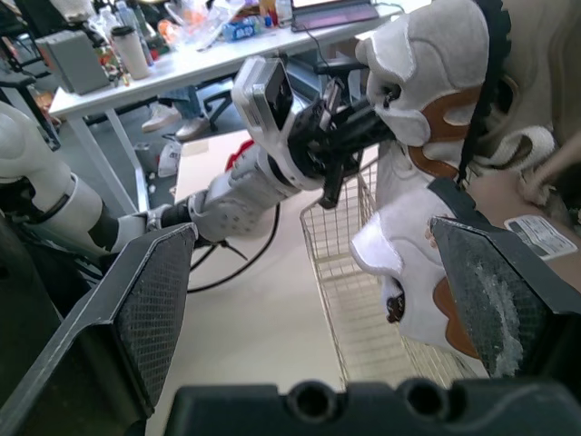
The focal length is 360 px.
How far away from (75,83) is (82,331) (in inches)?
55.91

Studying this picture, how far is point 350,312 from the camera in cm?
40.3

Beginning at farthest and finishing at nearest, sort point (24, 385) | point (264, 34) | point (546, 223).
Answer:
point (264, 34) → point (546, 223) → point (24, 385)

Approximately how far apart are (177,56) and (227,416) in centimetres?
156.4

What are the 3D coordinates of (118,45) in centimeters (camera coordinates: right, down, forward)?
(-58.4, -57.8, 119.1)

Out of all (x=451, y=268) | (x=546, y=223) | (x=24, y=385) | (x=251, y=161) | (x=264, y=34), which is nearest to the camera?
(x=24, y=385)

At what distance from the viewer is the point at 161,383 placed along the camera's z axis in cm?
7.4

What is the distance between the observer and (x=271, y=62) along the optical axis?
0.858 ft

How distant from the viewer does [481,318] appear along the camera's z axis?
3.13 inches

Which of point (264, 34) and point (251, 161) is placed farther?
point (264, 34)

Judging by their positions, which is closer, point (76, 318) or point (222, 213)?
point (76, 318)

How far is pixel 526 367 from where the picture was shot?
6.5cm

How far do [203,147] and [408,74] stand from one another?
59.7 centimetres

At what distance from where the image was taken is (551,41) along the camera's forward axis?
7.17 inches

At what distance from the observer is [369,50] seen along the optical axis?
196 mm

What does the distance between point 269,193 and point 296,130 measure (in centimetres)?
7.9

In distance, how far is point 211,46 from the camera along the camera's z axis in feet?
4.642

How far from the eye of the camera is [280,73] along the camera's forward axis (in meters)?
0.267

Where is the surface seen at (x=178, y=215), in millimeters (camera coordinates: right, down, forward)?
(-123, -1, 386)

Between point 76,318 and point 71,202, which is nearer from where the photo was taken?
point 76,318

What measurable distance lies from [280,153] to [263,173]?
4.2cm

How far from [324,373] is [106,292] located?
13.06 inches

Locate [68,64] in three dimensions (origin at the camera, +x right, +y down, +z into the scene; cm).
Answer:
(-74.0, -50.3, 116.7)
